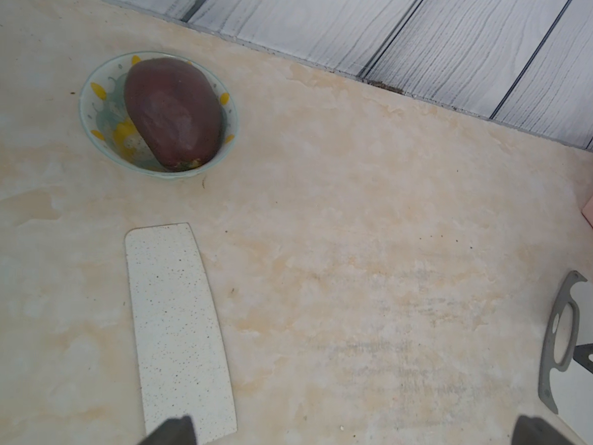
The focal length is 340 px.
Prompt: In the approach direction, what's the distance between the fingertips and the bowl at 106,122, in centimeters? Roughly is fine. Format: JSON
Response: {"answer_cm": 23}

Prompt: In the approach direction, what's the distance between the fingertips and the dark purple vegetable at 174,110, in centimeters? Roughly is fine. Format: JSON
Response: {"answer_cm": 22}

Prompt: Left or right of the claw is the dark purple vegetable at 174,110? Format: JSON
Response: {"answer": "left"}

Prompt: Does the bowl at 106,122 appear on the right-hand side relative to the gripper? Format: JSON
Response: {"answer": false}

